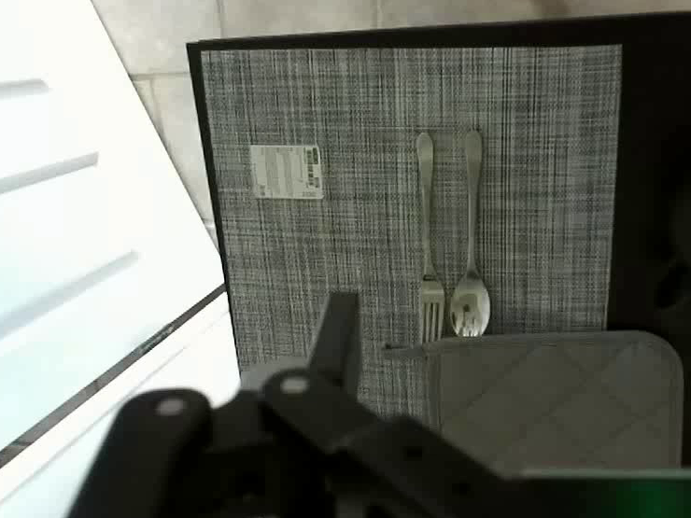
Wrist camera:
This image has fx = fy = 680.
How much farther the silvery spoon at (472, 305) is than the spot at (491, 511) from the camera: 47.9 cm.
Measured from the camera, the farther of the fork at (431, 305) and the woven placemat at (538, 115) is the fork.
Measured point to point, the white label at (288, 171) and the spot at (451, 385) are 22.6 cm apart.
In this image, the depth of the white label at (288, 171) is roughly 57.8 cm.
